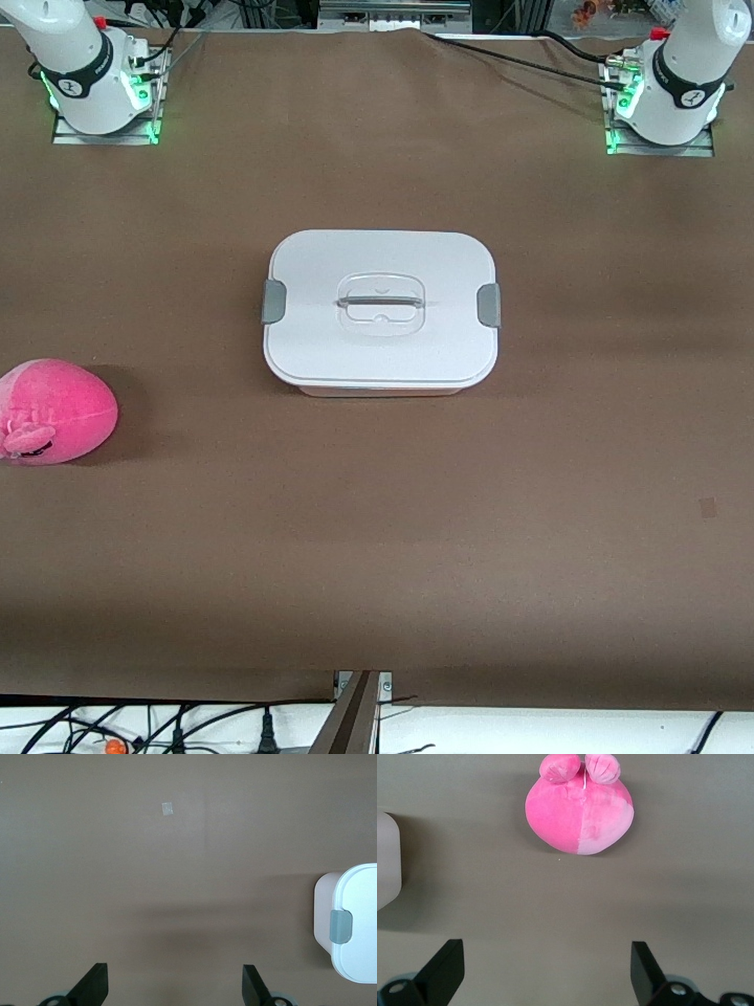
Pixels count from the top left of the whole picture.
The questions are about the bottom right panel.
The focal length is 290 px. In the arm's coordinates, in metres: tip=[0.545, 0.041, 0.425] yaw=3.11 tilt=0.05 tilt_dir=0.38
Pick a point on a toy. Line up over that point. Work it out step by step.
Toy: at (581, 809)
Going straight down, the gripper lands at: (570, 852)
Gap right in the image ~ 0.019 m
Gap up in the image ~ 0.074 m
Image right, in the arm's axes = (cos(yaw), sin(yaw)) = (cos(3.11), sin(3.11)) = (-1.000, 0.032)
Image up, in the arm's axes = (-sin(yaw), cos(yaw)) = (-0.032, -1.000)
Move = gap right * image right + gap up * image up = 0.019 * (-1.000, 0.032) + 0.074 * (-0.032, -1.000) = (-0.021, -0.073) m
Goal = tip + move = (0.545, 0.041) + (-0.021, -0.073) = (0.524, -0.032) m
Length of the move = sqrt((-0.021)**2 + (-0.073)**2) = 0.076 m
Lined up to begin with (within 0.02 m)? 0.076 >= 0.02, so no
